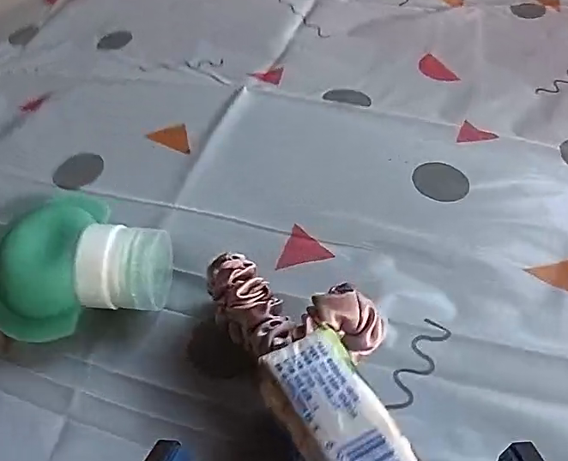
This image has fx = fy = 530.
The camera's distance to point x=69, y=116 comes out to 13 in.
The segment joining point x=69, y=116 and point x=311, y=438 has a length of 11 in.
The z-distance from the camera to point x=336, y=410 is 6 in.
Looking at point x=45, y=270 and point x=275, y=224, the camera sits closer to point x=45, y=270.
The photo places point x=322, y=269 at a depth of 9 in.
Point x=336, y=410 lies at a distance from point x=275, y=224 of about 5 in.
The camera is separated from point x=546, y=222 by 10 in.
